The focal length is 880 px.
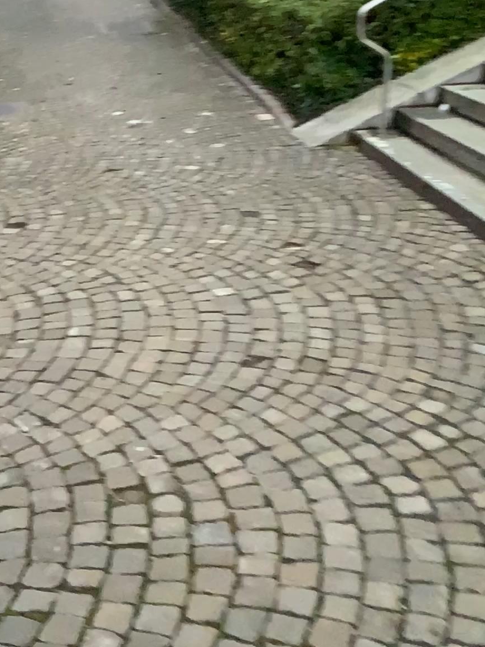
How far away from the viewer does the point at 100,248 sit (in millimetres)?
4504

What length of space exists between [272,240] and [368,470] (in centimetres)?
207

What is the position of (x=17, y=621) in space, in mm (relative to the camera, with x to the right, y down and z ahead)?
(-538, 707, 2135)

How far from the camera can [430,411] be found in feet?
10.1

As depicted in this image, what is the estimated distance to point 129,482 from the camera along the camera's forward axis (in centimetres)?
265

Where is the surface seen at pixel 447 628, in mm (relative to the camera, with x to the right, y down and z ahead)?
(472, 706, 2148)

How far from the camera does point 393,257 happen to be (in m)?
4.43

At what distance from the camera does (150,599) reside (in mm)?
2204

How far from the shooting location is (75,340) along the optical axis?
353 cm

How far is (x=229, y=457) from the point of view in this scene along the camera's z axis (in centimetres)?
279

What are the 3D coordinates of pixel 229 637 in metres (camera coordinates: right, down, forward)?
(-0.03, 0.72, 2.10)

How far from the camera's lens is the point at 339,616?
217 centimetres

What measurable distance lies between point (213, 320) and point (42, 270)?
3.35 ft

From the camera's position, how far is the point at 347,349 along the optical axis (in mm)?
3513
